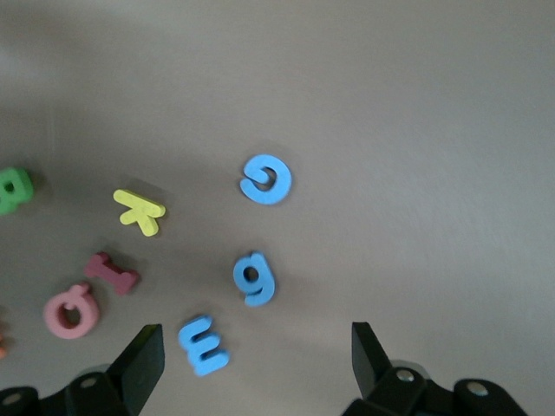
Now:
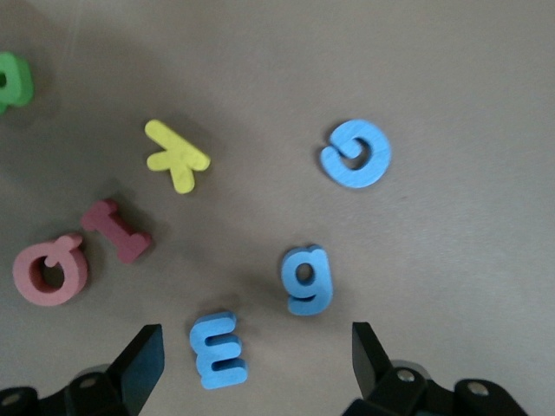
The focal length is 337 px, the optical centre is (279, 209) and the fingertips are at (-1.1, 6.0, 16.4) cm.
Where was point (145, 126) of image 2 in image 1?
[113, 195]
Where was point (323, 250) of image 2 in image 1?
[260, 254]
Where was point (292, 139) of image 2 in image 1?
[219, 179]
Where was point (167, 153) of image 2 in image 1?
[133, 210]
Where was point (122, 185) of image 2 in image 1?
[108, 240]
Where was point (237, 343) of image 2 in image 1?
[215, 336]
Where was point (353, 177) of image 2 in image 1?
[268, 196]
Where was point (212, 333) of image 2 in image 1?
[195, 332]
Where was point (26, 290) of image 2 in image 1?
[56, 330]
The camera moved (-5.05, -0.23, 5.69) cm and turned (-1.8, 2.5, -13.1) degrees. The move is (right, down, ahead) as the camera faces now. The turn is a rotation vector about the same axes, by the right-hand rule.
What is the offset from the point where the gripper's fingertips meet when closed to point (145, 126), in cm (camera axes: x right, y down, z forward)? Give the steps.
Same point in image 1: (113, 195)
Lens distortion: small
Without the rotation = (113, 195) rotated by (1.8, -2.5, 13.1) degrees = (103, 144)
Shift in x = 103 - 145 = -42 px
Pixels from centre = 103 - 279 = -176 px
Depth = (focal length * move right - pixels from centre * move ahead) / shift = (337 * (-5.05) - (-176) * 5.69) / (-42) = (-1701.85 - (-1001.44)) / (-42) = -700.41 / (-42) = 16.7 cm
Right of the camera = (x - centre x) * depth / focal length = (145 - 279) * 16.7 / 337 = -6.6 cm
Down from the camera = (y - centre y) * depth / focal length = (126 - 209) * 16.7 / 337 = -4.1 cm
Offset = (right, down, depth) - fingertips = (-6.6, -4.1, 16.7) - (-1.1, 6.0, 16.4) = (-5.5, -10.1, 0.3) cm
Between the fingers? no
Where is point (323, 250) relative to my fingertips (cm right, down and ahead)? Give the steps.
Same point in image 1: (260, 254)
Lens distortion: small
Without the rotation = (260, 254) rotated by (1.8, -2.5, 13.1) degrees = (237, 236)
Shift in x = 237 - 323 = -86 px
Pixels from centre = 237 - 279 = -42 px
Depth = (focal length * move right - pixels from centre * move ahead) / shift = (337 * (-5.05) - (-42) * 5.69) / (-86) = (-1701.85 - (-238.98)) / (-86) = -1462.87 / (-86) = 17.0 cm
Right of the camera = (x - centre x) * depth / focal length = (323 - 279) * 17.0 / 337 = 2.2 cm
Down from the camera = (y - centre y) * depth / focal length = (250 - 209) * 17.0 / 337 = 2.1 cm
Offset = (right, down, depth) - fingertips = (2.2, 2.1, 17.0) - (-1.1, 6.0, 16.4) = (3.3, -3.9, 0.6) cm
Between the fingers? no
